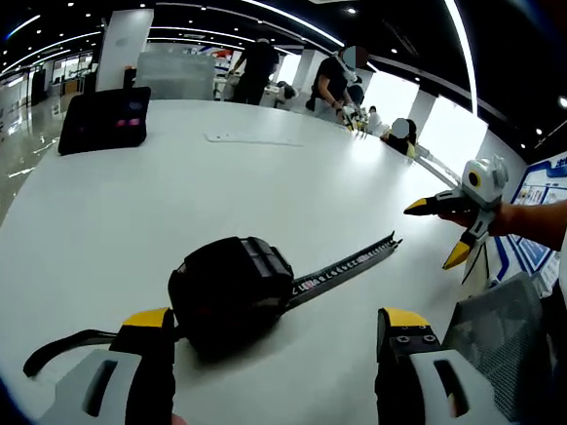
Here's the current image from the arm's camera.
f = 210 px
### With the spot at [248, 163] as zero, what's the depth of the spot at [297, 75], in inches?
188.9 inches

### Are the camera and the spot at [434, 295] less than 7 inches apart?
No

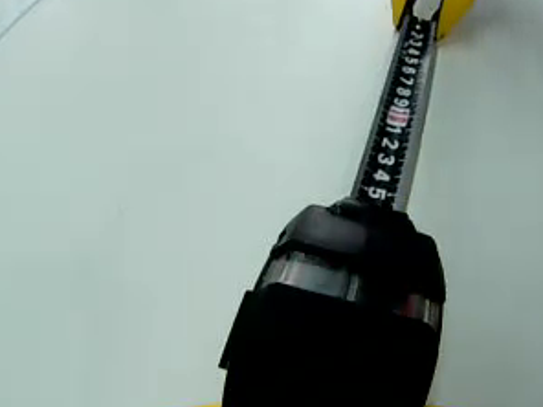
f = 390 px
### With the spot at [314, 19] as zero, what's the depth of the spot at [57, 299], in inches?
-3.7 inches

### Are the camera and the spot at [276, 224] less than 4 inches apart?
No

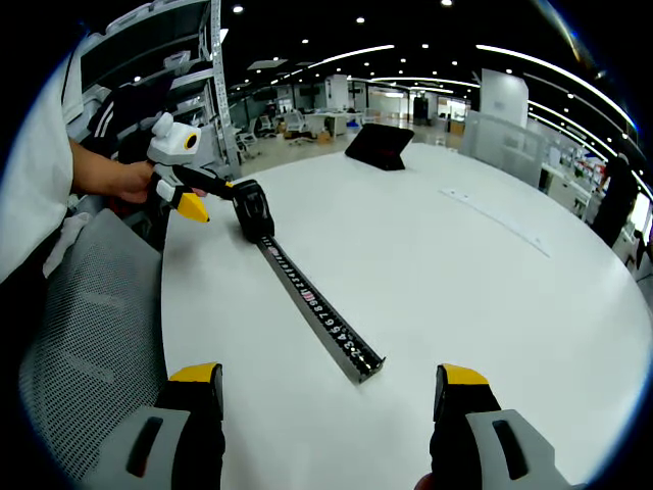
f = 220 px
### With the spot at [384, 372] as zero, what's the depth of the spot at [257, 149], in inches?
148.1 inches

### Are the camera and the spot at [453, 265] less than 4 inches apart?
No

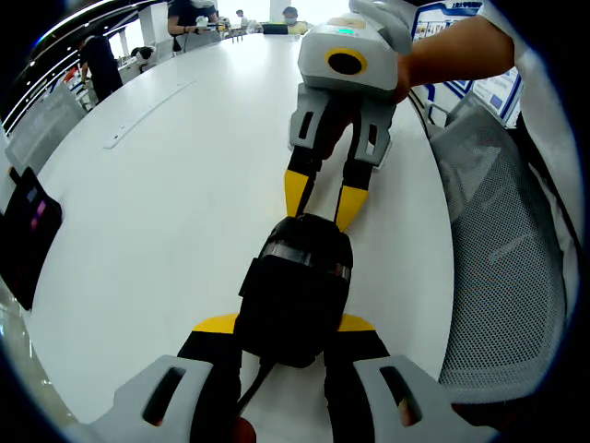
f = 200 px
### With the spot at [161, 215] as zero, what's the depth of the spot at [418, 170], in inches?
2.3 inches

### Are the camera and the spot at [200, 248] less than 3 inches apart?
No

